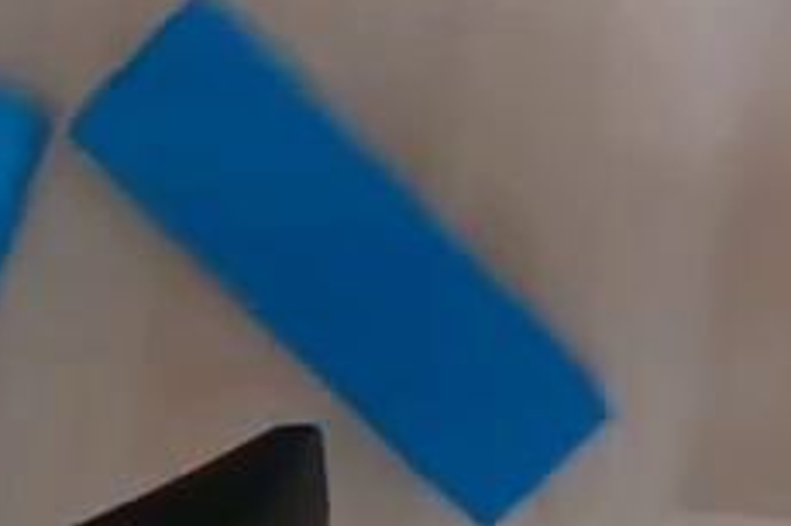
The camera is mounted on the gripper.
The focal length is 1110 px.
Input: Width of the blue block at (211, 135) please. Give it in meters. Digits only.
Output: 0.028
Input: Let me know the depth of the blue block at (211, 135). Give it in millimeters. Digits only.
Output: 161
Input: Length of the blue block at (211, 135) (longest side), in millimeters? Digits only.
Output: 86
